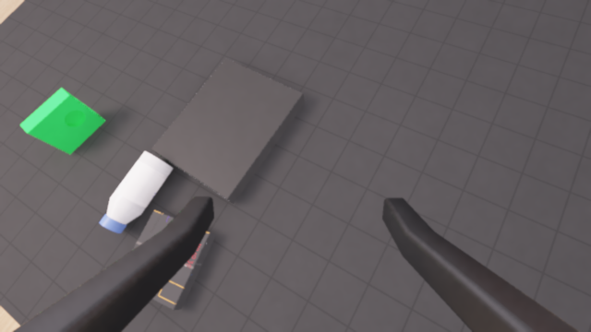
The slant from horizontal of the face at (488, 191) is 0°.
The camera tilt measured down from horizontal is 66°.
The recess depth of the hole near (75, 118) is 10 millimetres.
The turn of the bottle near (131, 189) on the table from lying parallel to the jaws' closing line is 61°.
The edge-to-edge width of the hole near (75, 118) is 29 millimetres.
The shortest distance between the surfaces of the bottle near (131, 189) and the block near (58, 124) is 130 millimetres.
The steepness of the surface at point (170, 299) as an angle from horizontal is 0°.
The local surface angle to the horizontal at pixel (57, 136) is 90°.
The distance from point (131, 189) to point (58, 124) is 170 millimetres.
